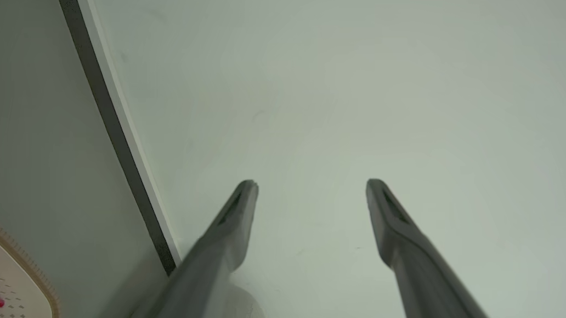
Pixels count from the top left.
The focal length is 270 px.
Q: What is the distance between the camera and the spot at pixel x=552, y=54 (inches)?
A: 18.7in, roughly.
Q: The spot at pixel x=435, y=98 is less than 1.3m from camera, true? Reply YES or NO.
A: YES
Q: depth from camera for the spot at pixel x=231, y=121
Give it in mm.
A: Depth: 618mm.
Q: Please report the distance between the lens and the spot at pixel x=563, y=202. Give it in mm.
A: Close to 596mm.
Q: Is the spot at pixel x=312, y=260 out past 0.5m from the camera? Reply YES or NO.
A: YES
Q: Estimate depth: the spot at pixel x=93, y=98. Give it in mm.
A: I'd estimate 621mm.
